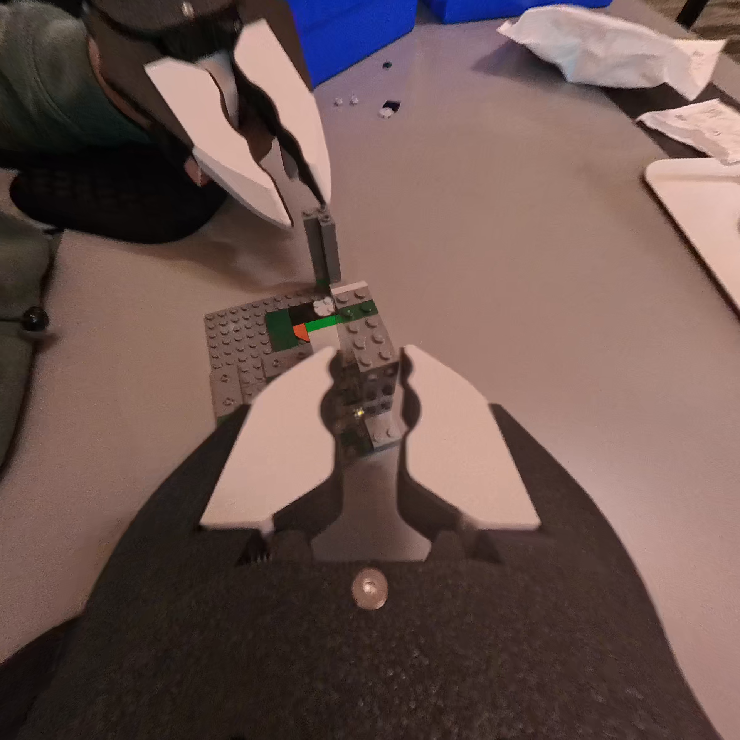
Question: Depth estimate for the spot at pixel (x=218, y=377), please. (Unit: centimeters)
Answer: The depth is 19.6cm.

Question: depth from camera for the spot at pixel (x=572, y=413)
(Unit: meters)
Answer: Approximately 0.190m.

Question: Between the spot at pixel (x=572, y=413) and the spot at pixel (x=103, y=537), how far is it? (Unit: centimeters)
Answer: approx 27.0cm

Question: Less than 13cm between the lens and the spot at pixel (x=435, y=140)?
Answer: nope

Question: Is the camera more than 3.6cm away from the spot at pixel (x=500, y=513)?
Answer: yep

